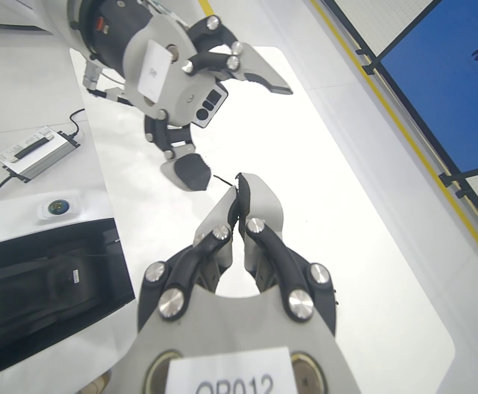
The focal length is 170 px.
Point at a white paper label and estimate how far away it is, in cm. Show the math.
Location: (256, 371)
Endpoints: (168, 370), (292, 370)
Size in the image = 292 − 168 = 124 px
Real size ≈ 3.4 cm
Distance from the camera = focal length × real size ÷ size in the image = 170 × 3.4 ÷ 124 = 4.7 cm
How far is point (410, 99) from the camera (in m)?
1.675
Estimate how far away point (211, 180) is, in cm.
35.9
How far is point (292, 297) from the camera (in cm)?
5.8
